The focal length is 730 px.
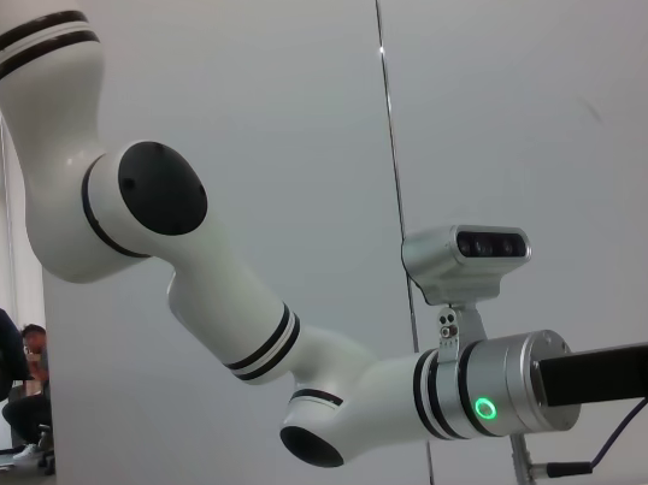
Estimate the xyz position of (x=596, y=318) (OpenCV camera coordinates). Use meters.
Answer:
(0.307, 0.085, 0.816)

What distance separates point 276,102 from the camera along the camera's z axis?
832 millimetres

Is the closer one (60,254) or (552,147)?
(60,254)

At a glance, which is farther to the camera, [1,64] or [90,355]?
[90,355]

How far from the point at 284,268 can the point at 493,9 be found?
386mm

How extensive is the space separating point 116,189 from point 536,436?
1.872ft

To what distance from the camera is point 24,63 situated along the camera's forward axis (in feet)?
1.416

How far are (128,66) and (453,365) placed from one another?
0.545 metres

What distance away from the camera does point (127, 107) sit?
0.828 meters

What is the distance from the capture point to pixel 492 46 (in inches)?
32.98

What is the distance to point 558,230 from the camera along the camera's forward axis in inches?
32.40

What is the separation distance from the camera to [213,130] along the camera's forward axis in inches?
32.64

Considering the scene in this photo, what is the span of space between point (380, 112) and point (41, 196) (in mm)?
462

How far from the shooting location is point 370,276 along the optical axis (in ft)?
2.689

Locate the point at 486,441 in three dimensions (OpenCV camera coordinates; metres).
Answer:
(0.179, 0.219, 0.806)

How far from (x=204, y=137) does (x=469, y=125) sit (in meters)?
0.303

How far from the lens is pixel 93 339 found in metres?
0.806

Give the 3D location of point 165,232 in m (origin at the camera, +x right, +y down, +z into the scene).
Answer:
(-0.097, -0.006, 0.452)

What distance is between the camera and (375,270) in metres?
0.820

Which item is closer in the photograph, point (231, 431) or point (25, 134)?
point (25, 134)

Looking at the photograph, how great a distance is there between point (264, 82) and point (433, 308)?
321mm
